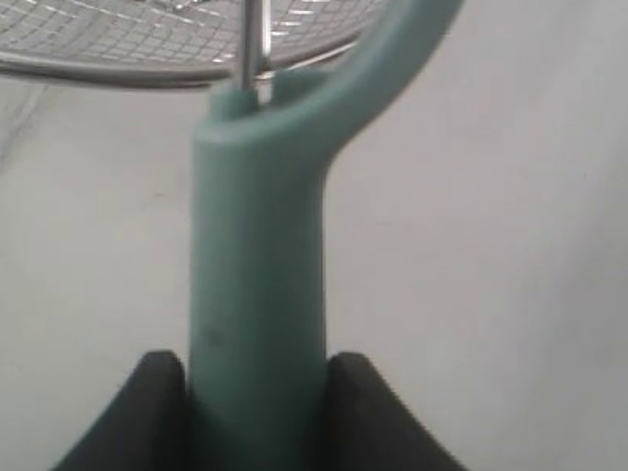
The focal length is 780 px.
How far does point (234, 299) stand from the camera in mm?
102

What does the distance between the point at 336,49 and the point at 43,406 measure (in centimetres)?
14.6

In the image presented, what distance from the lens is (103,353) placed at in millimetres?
249

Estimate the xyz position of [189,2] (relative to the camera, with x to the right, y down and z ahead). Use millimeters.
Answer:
(-42, -78, 256)

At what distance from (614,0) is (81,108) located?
0.180m

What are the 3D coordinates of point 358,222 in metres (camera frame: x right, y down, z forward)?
(0.014, -0.004, 0.257)

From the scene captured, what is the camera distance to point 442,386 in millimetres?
254

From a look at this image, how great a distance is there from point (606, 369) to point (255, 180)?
0.191m

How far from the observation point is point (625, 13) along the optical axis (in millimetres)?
266

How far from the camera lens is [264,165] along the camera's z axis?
10.1 cm

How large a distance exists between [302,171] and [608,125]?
190 mm

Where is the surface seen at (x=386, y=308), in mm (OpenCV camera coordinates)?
(23, 24, 256)

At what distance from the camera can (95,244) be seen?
0.823 ft

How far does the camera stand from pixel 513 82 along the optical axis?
263 mm

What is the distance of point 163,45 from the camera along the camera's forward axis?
0.255 meters

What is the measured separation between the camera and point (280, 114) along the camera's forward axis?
10.1 cm

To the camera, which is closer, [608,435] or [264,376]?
[264,376]

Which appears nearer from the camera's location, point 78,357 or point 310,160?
point 310,160

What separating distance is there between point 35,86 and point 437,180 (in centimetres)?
13.7

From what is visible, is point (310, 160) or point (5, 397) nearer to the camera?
point (310, 160)

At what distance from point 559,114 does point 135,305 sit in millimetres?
152
